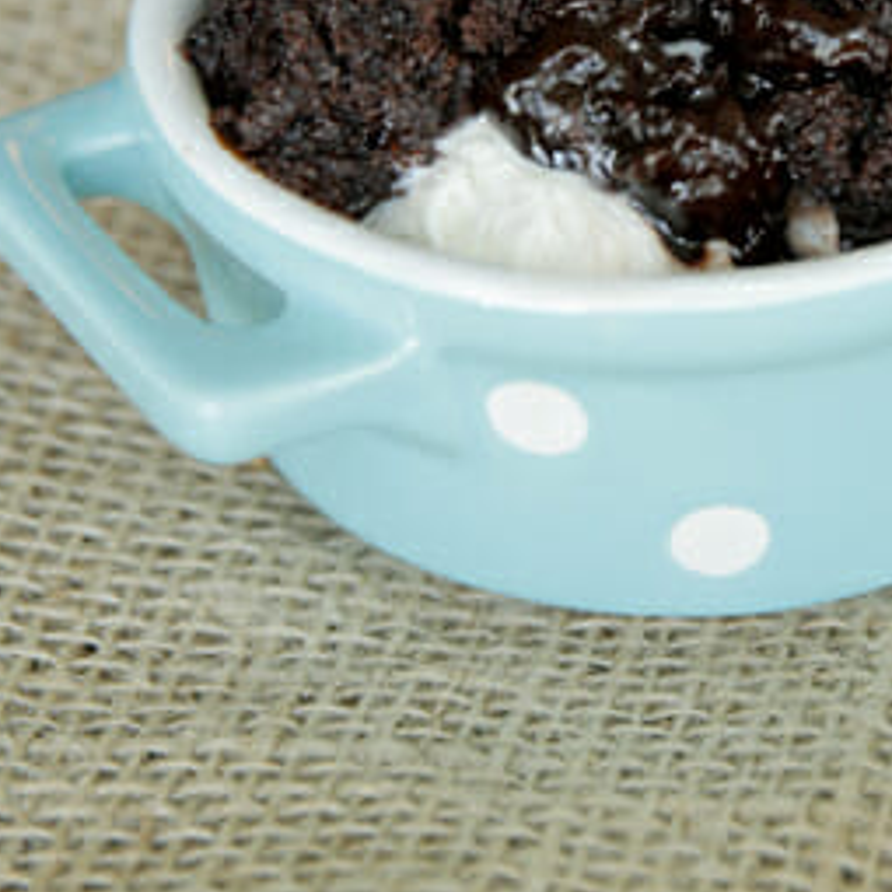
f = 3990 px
Question: Find the depth of the dessert in bowl. Answer in cm. Leave out the unit.
Answer: 36.1

Question: quick q: pixel (379, 617) under 63 cm from the cam? Answer yes or no.
Answer: yes

Question: How much is the distance from the dessert in bowl near (697, 348) to the vanilla ice cream scoop near (522, 211), in cm? Leave out the unit.
Answer: 2.4

Question: Could you estimate how far the vanilla ice cream scoop is from the camera, in cm? Leave out the unit.
Answer: 37.4

Question: So how far away from us is pixel (386, 43) in this picture, in cm? Leave out the unit.
Answer: 38.1

Question: Kindly provide the distance between pixel (641, 131) and pixel (379, 617). Answer in cm. Leave out the unit.
Answer: 5.7

Question: Give me the depth of pixel (750, 827). Answer in cm. Leave out the unit.
Answer: 36.9

